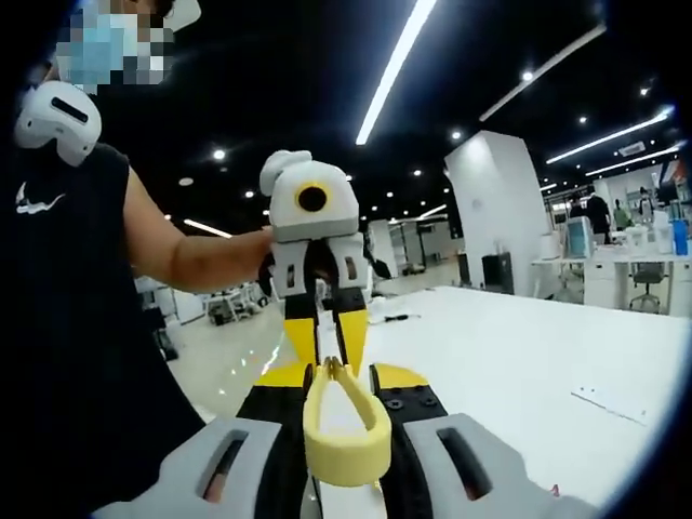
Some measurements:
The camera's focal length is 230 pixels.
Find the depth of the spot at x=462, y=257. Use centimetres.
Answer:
~341.3 centimetres.
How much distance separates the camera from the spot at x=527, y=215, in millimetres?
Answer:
~2229 millimetres.
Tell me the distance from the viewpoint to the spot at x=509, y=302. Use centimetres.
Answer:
~102.2 centimetres.
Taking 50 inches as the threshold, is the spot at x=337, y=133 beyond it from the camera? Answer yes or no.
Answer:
Yes.
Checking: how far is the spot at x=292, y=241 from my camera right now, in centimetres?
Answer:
~20.2 centimetres.
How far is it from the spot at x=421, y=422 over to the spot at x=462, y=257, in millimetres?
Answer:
~3897 millimetres.
